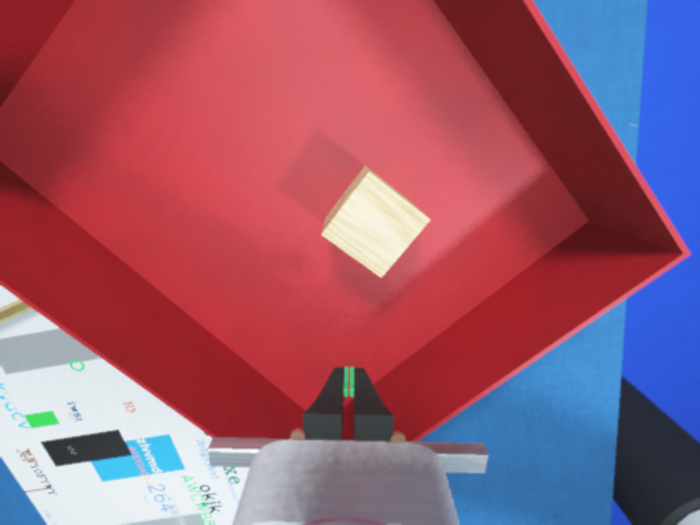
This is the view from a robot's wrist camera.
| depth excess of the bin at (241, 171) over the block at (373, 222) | 27 millimetres. |
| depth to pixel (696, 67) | 883 millimetres. |
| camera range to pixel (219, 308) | 218 millimetres. |
